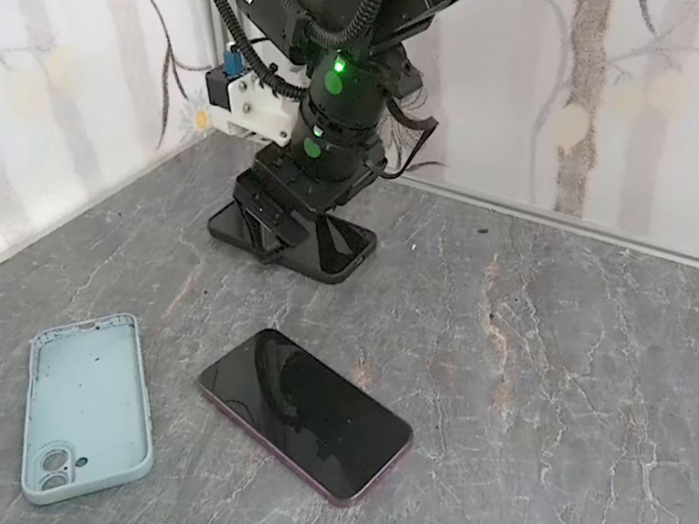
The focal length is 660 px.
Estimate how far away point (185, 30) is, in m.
0.77
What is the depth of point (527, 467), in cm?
41.3
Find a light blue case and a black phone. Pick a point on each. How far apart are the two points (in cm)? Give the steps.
Light blue case: at (88, 404), depth ~ 44.8 cm
Black phone: at (337, 437), depth ~ 42.2 cm
Gap across the image ~ 17.2 cm
Depth gap = 44.8 - 42.2 = 2.6 cm
Straight-line distance = sqrt(gap across the image**2 + depth gap**2) = sqrt(17.2**2 + 2.6**2) = 17.4 cm
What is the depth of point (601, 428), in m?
0.44
